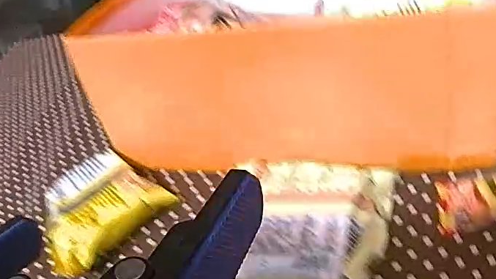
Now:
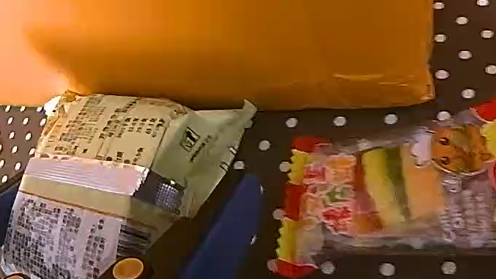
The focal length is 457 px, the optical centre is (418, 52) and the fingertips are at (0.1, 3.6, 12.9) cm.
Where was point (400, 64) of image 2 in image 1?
[483, 140]
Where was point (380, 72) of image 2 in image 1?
[472, 145]
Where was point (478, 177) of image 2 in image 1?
out of view
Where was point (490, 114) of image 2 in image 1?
out of view
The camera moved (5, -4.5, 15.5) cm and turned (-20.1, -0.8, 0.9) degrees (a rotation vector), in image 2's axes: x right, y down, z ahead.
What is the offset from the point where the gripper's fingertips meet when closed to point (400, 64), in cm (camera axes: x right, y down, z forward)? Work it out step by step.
In image 1: (483, 140)
Lens distortion: small
With the camera's turn undone = (483, 140) rotated by (20.1, 0.8, -0.9) degrees = (489, -23)
Shift in x = 489 - 400 = 89 px
Pixels from centre = 489 - 418 = 71 px
Depth = (focal length * move right - pixels from centre * move ahead) / shift = (457 * 5 - 71 * 15.5) / 89 = (2285 - 1100.5) / 89 = 1184.5 / 89 = 13.3 cm
Right of the camera = (x - centre x) * depth / focal length = (400 - 418) * 13.3 / 457 = -0.5 cm
Down from the camera = (y - centre y) * depth / focal length = (64 - 52) * 13.3 / 457 = 0.3 cm
From the fingertips = (right, down, depth) - fingertips = (-0.5, 0.3, 13.3) - (0.1, 3.6, 12.9) = (-0.6, -3.3, 0.4) cm
Would the fingertips close on that exact spot? no
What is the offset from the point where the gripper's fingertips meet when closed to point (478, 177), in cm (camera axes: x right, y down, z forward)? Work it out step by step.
In image 1: out of view, so can't triangulate
Depth ≈ 11.3 cm
Right of the camera ≈ 1.6 cm
Down from the camera ≈ 3.2 cm
From the fingertips = (right, down, depth) - fingertips = (1.6, 3.2, 11.3) - (0.1, 3.6, 12.9) = (1.5, -0.4, -1.6) cm
Would the fingertips close on that exact spot? yes
